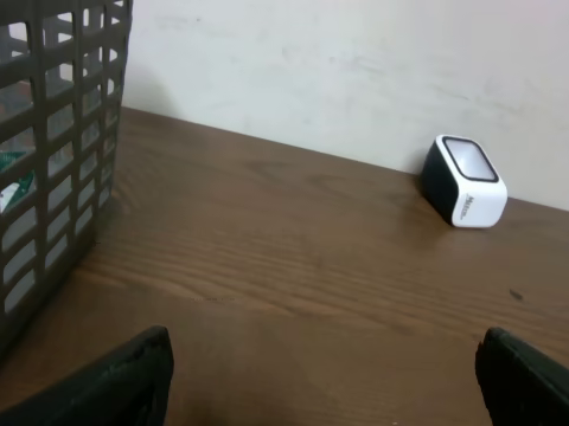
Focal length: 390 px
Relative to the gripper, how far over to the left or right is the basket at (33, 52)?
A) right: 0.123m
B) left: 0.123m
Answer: B
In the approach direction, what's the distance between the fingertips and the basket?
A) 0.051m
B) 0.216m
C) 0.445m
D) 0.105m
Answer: D
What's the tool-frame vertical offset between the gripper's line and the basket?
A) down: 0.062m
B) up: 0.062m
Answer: B
